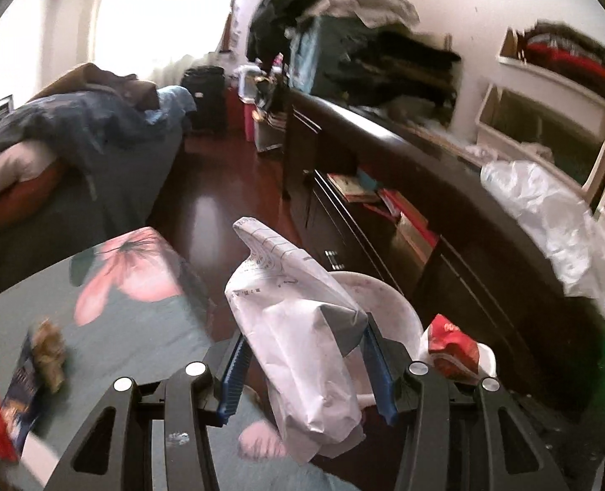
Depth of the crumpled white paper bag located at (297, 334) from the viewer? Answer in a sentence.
The crumpled white paper bag located at (297, 334) has a depth from the camera of 9.1 centimetres.

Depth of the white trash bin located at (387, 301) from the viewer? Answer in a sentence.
The white trash bin located at (387, 301) has a depth from the camera of 40.7 centimetres.

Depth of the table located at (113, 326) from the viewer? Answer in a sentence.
The table located at (113, 326) has a depth from the camera of 20.0 centimetres.

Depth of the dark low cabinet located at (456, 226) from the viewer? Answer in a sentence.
The dark low cabinet located at (456, 226) has a depth from the camera of 33.1 centimetres.

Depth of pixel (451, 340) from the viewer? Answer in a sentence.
Pixel (451, 340) has a depth from the camera of 15.2 centimetres.

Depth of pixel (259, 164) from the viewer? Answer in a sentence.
Pixel (259, 164) has a depth from the camera of 186.8 centimetres.

